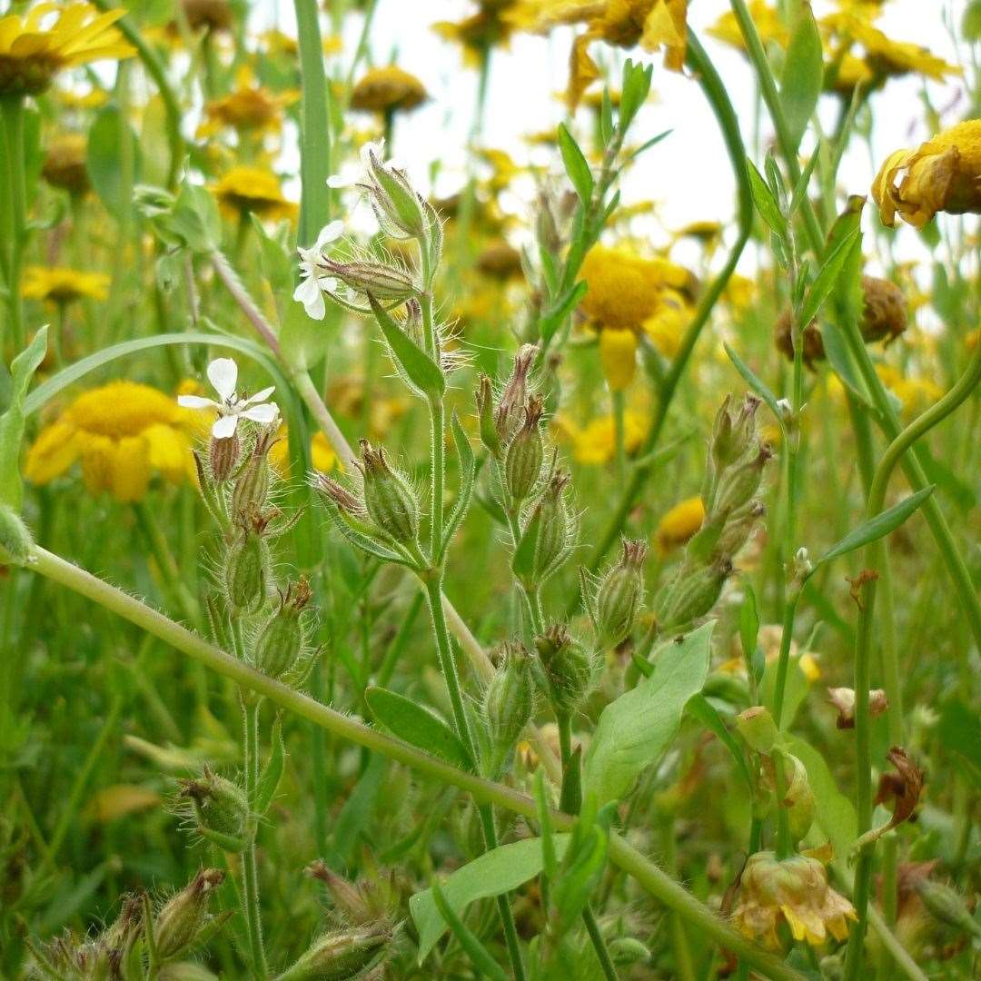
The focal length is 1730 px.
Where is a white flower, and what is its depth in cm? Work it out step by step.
Location: (232, 401)
Opposite edges: (180, 395), (274, 418)
Span in the image = √((274 - 180)² + (418 - 395)²) = 97 px
Physical span ≈ 1.1 cm
Depth = focal length · physical span / span in the image = 1730 · 1.1 / 97 = 19.6 cm
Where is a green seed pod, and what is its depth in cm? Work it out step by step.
Location: (508, 702)
Opposite edges: (495, 775), (518, 642)
Span in the image = √((518 - 495)² + (775 - 642)²) = 135 px
Physical span ≈ 1.4 cm
Depth = focal length · physical span / span in the image = 1730 · 1.4 / 135 = 17.9 cm
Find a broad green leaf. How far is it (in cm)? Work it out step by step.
Location: (646, 718)
Opposite edges: (587, 798), (712, 620)
Span in the image = √((712 - 587)² + (798 - 620)²) = 218 px
Physical span ≈ 2.2 cm
Depth = focal length · physical span / span in the image = 1730 · 2.2 / 218 = 17.5 cm
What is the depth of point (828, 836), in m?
0.200
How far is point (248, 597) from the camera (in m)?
0.185
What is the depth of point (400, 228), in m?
0.189
